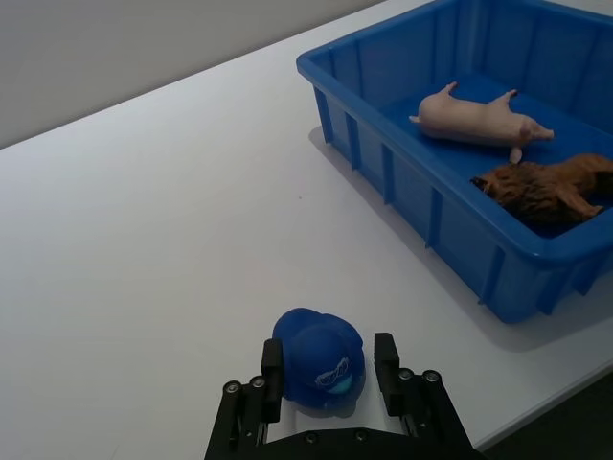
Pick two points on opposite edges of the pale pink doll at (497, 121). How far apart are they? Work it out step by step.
Real span ~ 9.1 cm
Edge pixels: (424, 98), (552, 138)
Apparent span = sqrt((552 - 424)**2 + (138 - 98)**2) = 134 px
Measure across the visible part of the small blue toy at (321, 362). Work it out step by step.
Real span ~ 4.7 cm
Edge pixels: (311, 310), (332, 411)
Apparent span = sqrt((332 - 311)**2 + (411 - 310)**2) = 103 px
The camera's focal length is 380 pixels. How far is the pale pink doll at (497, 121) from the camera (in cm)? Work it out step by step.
Distance from the camera = focal length * real span / apparent span = 380 * 9.1 / 134 = 25.8 cm
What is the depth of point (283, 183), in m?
0.298
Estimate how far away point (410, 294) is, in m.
0.216
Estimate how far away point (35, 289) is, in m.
0.265
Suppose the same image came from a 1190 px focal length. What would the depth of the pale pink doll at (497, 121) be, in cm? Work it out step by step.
Distance from the camera = focal length * real span / apparent span = 1190 * 9.1 / 134 = 80.8 cm
